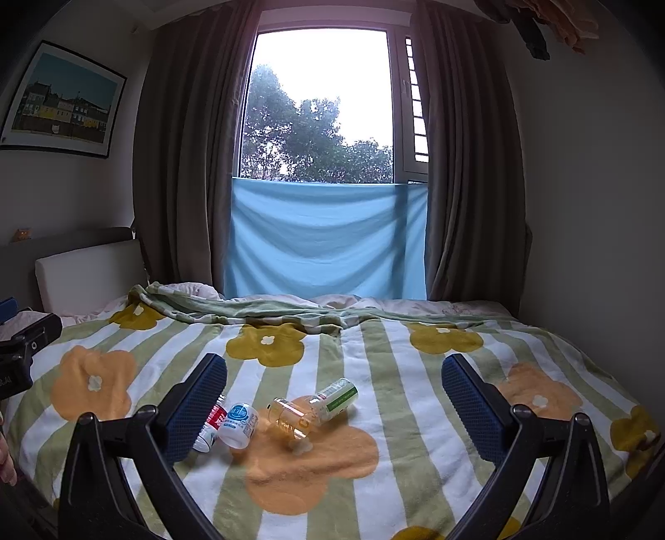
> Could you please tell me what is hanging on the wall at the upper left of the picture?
A framed picture
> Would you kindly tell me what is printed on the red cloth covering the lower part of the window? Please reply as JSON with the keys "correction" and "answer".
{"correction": "The cloth over the lower part of the window is light blue, not red.", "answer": "It looks plain, with no visible print."}
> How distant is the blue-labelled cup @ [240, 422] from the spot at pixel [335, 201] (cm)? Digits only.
112.7
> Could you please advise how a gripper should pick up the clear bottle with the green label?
Grip it gently around the middle of its body so that the plastic isn't crushed.
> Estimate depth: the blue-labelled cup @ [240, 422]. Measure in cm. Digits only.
38.8
